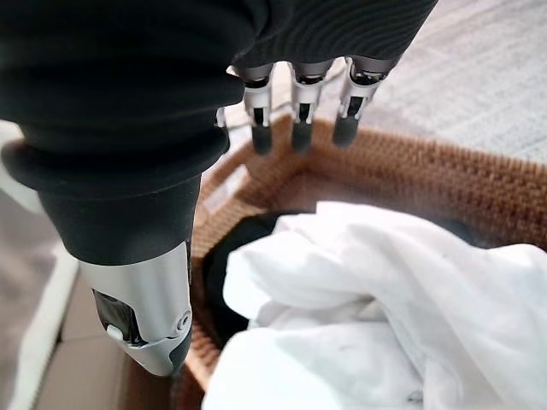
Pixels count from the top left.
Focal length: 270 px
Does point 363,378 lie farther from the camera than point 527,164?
no
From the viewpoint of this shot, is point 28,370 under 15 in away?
yes
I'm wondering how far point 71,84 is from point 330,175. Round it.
14 in
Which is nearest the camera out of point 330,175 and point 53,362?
point 53,362
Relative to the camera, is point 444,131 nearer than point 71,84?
no
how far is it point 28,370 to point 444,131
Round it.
31 in
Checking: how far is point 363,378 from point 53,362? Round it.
10 in
